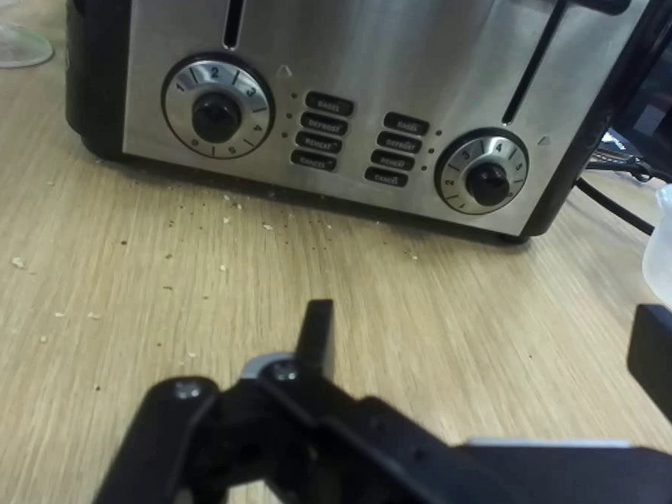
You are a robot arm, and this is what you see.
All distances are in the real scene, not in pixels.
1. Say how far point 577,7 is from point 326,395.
about 22.7 cm
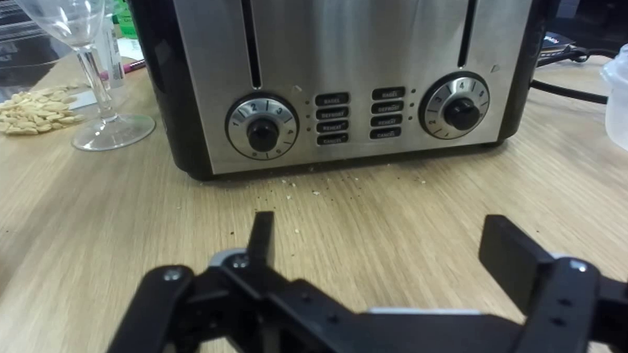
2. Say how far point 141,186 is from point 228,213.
about 8.7 cm
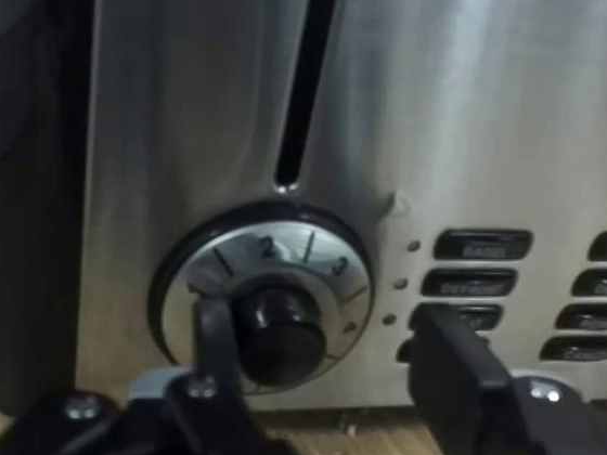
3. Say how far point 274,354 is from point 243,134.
about 4.8 cm
